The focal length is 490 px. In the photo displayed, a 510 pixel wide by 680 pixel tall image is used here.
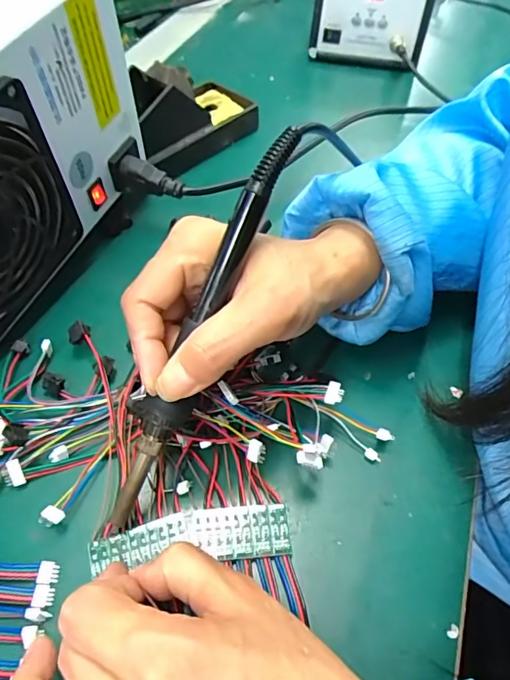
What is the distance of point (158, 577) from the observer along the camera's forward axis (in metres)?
0.206

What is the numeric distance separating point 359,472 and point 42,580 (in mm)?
171

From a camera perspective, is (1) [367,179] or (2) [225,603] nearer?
(2) [225,603]

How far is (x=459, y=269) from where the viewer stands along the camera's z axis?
0.298 meters

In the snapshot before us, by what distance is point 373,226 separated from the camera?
0.248m

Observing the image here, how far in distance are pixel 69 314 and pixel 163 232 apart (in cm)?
10.5

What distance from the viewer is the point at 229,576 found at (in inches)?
7.98

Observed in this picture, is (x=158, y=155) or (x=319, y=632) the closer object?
(x=319, y=632)

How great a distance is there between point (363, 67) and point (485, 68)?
0.554 ft

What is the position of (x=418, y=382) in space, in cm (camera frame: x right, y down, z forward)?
(10.5, 2.7, 31.3)

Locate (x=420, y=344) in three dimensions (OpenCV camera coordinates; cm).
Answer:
(11.2, 0.3, 33.1)

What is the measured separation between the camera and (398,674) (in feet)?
0.705

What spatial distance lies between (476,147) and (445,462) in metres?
0.196

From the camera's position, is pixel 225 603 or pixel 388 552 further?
pixel 388 552

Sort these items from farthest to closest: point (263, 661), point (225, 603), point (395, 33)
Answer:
point (395, 33), point (225, 603), point (263, 661)

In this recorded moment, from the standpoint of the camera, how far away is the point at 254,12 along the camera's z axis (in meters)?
0.684

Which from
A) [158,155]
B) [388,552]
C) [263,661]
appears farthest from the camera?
[158,155]

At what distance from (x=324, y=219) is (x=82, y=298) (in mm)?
179

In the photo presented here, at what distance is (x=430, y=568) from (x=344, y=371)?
12.3 cm

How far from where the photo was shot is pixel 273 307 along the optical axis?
8.13 inches

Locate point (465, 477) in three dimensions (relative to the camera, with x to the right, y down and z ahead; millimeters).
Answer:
(119, 78, 276)

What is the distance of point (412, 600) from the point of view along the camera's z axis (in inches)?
9.29

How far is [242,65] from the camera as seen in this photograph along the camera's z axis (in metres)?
0.571
